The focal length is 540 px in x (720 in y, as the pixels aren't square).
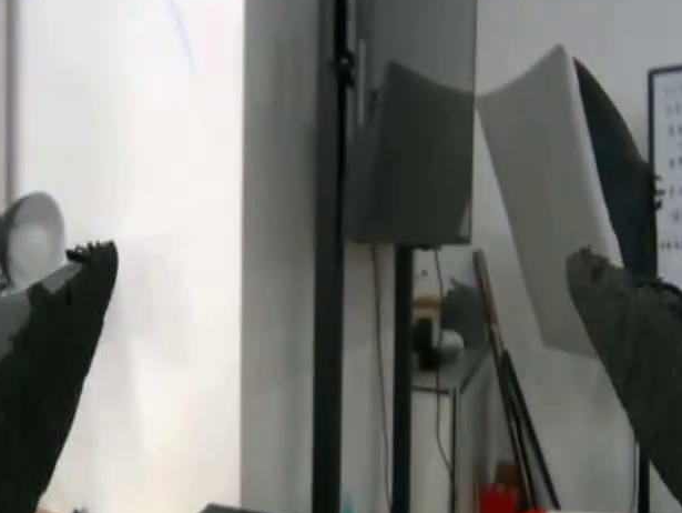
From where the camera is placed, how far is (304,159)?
3.369ft

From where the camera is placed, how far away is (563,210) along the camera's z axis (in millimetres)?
1584

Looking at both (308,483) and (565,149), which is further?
(565,149)

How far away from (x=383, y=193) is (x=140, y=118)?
0.433 m

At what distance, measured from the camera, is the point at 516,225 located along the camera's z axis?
73.29 inches

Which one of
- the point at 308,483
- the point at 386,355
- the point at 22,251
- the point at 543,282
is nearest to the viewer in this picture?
the point at 22,251

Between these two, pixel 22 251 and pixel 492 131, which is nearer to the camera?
pixel 22 251

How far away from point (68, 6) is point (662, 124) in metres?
2.568

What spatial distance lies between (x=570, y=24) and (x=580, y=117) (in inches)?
71.71

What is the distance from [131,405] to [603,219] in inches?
47.39

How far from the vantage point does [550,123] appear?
150.3cm

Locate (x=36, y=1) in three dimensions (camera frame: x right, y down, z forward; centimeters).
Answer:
(-59.6, -37.3, 100.6)

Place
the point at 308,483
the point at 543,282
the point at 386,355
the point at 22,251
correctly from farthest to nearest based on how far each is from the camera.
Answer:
the point at 543,282 > the point at 386,355 > the point at 308,483 > the point at 22,251

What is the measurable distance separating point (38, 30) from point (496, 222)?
245.4cm

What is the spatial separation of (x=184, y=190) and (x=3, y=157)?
1.428 feet

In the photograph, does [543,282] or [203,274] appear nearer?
[203,274]

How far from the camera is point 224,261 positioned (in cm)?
86.0

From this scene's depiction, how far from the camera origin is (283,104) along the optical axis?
954 millimetres

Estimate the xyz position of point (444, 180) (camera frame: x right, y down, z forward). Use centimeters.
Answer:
(23.0, -12.9, 125.3)

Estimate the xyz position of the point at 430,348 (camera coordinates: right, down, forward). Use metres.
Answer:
(0.327, 0.255, 2.044)

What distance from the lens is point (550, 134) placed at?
151.7cm

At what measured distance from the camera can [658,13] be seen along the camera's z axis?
2.805 metres

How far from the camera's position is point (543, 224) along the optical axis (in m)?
1.714
